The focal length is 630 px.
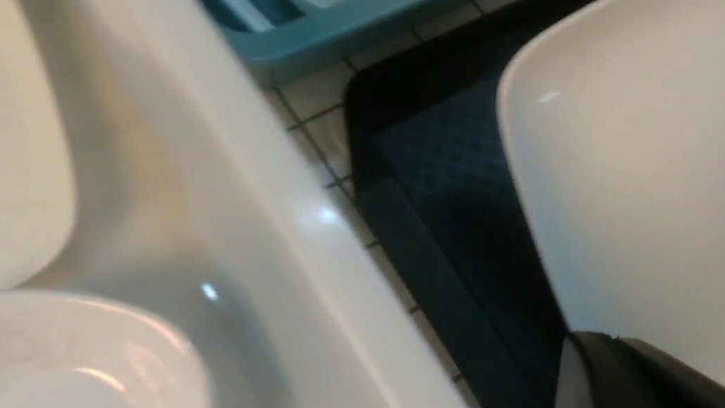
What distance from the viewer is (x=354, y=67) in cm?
36.1

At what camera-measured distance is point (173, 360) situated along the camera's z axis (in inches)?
10.59

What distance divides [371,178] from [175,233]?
10.3cm

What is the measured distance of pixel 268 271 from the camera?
0.21 metres

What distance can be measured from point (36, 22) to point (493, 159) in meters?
0.26

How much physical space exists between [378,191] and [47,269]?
0.16 meters

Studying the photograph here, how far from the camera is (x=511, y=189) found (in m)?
0.35

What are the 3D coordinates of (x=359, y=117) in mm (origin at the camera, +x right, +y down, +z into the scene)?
(-2, -48, 350)

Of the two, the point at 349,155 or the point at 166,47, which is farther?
the point at 349,155

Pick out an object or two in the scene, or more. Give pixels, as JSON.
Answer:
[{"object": "plate", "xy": [665, 168]}]

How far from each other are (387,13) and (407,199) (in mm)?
94

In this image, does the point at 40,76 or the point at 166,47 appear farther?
the point at 40,76

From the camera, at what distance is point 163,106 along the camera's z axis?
0.22 meters

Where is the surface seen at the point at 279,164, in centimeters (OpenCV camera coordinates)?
(-2.5, -1.2, 19.1)

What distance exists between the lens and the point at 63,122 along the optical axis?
13.04 inches

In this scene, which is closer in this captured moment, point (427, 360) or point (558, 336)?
point (427, 360)

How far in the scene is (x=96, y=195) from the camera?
12.65 inches

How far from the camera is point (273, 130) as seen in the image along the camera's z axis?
195 millimetres
